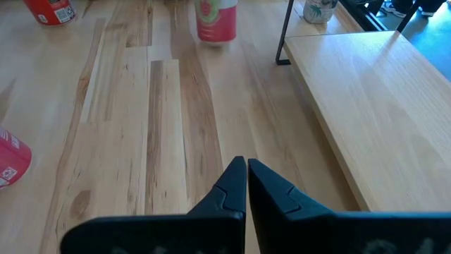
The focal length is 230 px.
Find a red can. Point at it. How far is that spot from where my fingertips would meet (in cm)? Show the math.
Where the fingertips would meet: at (251, 166), depth ≈ 10.9 cm
Red can: at (215, 10), depth ≈ 34.2 cm
Ahead = object depth − fingertip depth = 34.2 − 10.9 = 23.3 cm
Right of the fingertips ≈ -3.2 cm
Down from the fingertips ≈ -19.3 cm
Distance = √(ahead² + right² + down²) = √(23.3² + (-3.2)² + (-19.3)²) = 30.4 cm
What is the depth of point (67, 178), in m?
0.252
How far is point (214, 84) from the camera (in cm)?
34.7
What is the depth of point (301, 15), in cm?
46.9
